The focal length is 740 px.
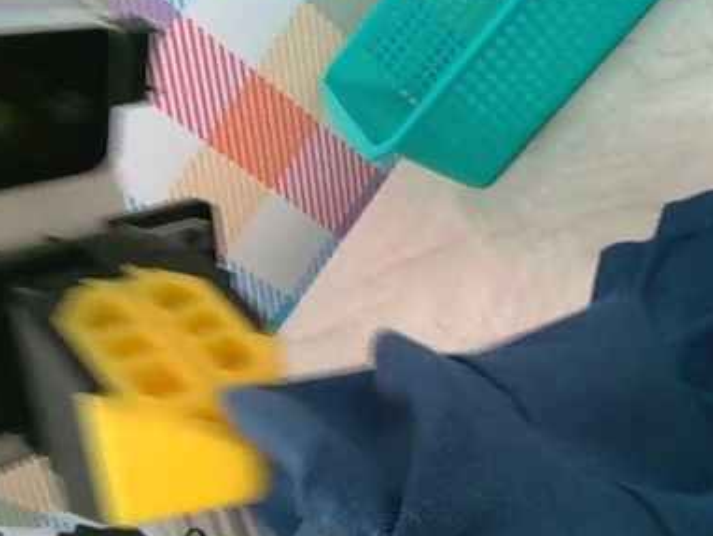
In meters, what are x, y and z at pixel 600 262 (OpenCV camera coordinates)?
(0.150, -0.003, 0.450)

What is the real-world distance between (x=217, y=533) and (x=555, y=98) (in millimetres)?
460

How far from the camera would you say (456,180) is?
595 mm

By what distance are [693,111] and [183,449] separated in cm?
42.9

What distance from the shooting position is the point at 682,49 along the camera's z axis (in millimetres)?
511

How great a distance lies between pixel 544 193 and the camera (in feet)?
1.788

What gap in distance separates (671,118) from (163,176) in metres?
0.475

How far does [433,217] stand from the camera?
647 mm

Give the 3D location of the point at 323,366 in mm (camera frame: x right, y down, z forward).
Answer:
(-29, 89, 655)

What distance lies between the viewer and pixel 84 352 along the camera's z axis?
0.537 feet

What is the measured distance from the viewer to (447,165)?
573 millimetres

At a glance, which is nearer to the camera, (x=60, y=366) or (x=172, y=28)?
(x=60, y=366)

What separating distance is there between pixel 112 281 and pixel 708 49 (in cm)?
45.0

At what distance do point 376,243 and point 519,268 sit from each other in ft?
0.692

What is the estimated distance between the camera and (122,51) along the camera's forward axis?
177mm

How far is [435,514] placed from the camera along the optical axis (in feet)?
0.276

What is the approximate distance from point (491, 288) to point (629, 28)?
0.229 meters

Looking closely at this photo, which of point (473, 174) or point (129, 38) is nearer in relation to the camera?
point (129, 38)

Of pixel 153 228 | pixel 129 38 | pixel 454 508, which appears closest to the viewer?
pixel 454 508

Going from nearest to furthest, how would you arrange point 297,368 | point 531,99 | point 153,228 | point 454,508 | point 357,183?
point 454,508, point 153,228, point 531,99, point 297,368, point 357,183

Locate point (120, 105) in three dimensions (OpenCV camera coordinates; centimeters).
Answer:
(-5.9, -4.1, 18.7)

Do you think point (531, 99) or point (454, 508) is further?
point (531, 99)

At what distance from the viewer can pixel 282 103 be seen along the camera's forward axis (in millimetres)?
767
